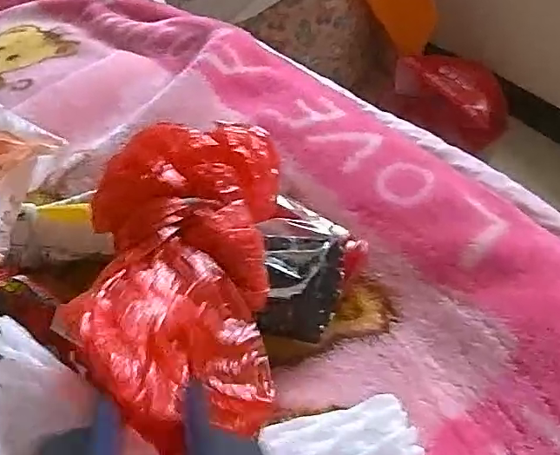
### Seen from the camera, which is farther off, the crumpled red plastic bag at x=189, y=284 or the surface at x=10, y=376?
The crumpled red plastic bag at x=189, y=284.

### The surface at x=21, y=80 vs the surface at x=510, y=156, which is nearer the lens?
The surface at x=21, y=80.

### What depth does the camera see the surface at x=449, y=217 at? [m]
~0.268 m.

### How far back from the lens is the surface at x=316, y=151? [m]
~0.296 m.

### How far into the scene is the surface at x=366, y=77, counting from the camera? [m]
~1.472 m.

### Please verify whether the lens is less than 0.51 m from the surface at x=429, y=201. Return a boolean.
True

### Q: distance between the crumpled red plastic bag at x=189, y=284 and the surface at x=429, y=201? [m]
~0.161 m.

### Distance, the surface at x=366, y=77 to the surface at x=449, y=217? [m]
~1.285 m.

